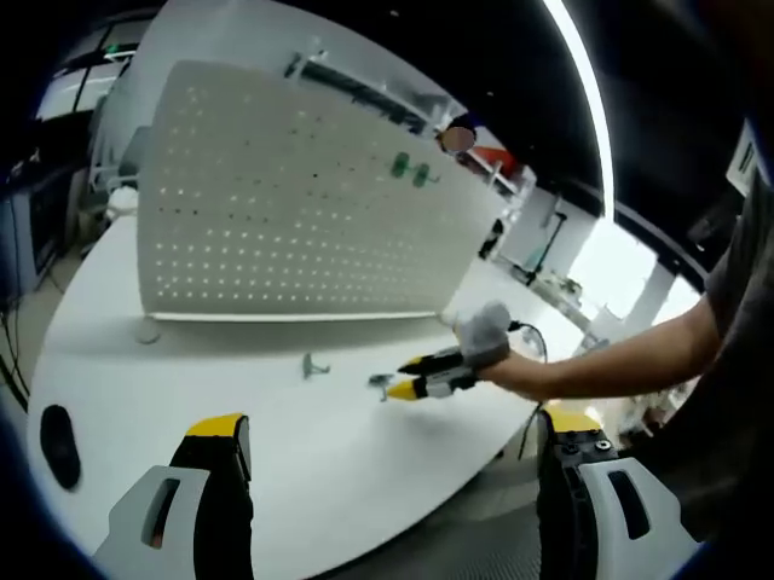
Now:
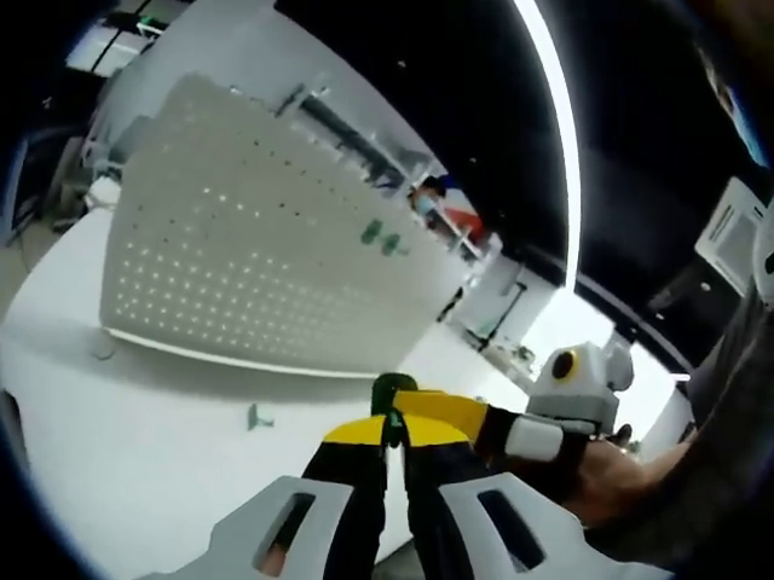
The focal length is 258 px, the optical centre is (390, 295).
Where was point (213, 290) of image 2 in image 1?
[251, 249]
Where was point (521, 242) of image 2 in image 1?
[555, 173]
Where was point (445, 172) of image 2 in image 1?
[465, 110]
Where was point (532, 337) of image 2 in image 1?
[578, 270]
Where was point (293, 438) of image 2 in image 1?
[349, 382]
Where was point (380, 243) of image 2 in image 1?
[410, 175]
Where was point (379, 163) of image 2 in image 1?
[396, 112]
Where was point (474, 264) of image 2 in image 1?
[511, 198]
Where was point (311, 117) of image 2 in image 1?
[316, 82]
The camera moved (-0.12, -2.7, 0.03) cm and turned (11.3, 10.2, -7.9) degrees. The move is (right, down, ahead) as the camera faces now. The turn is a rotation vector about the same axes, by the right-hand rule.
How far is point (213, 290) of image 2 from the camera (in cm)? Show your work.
Same point in image 1: (251, 249)
Lens distortion: too large to triangulate
Depth: about 30.3 cm
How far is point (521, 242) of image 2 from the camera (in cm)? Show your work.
Same point in image 1: (555, 173)
Lens distortion: too large to triangulate
Depth: about 481.6 cm
